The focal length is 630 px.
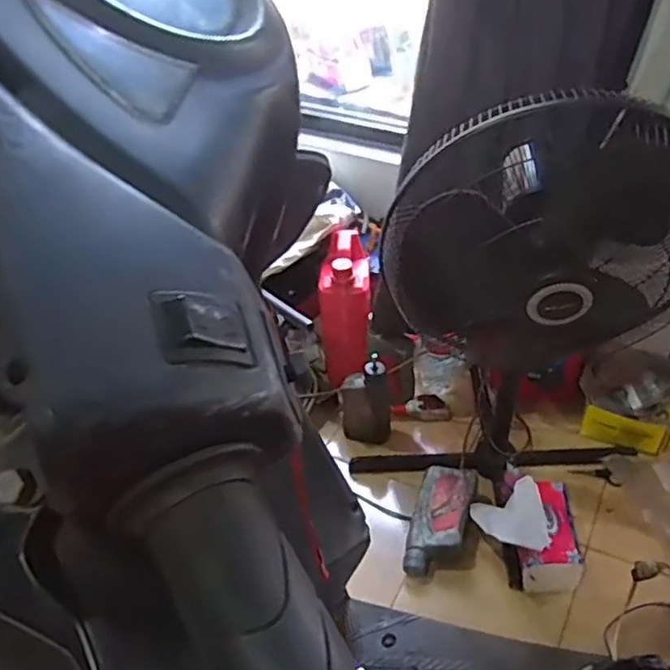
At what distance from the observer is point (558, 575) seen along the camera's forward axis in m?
1.032

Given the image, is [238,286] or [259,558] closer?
[259,558]

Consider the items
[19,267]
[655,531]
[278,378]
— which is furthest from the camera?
[655,531]

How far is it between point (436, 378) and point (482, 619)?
622 millimetres

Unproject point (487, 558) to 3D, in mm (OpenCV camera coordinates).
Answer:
(297, 437, 1164)

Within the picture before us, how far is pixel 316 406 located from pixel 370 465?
18.2 cm

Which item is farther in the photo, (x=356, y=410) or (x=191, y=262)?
(x=356, y=410)

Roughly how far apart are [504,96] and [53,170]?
1066 mm

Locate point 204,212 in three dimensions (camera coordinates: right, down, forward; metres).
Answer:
(-0.040, -0.037, 0.217)

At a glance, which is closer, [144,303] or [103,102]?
[144,303]

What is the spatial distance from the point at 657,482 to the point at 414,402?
0.569 m

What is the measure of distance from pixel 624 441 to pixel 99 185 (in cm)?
134.6

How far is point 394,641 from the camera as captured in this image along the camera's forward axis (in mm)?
818

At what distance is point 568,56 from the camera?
1.064 metres

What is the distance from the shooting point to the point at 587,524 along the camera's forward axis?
118.3 centimetres

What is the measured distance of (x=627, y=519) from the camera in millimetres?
1194

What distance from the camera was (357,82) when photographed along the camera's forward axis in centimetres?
198.3

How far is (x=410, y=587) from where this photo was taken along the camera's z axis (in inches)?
44.25

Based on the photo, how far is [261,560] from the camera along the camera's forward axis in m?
0.170

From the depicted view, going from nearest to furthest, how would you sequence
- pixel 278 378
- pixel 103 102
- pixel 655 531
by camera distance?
pixel 278 378 → pixel 103 102 → pixel 655 531

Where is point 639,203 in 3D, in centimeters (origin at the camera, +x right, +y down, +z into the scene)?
(54.1, -23.1, 108.9)

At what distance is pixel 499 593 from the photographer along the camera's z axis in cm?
109.6

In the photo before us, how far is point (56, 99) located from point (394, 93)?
1.906 metres
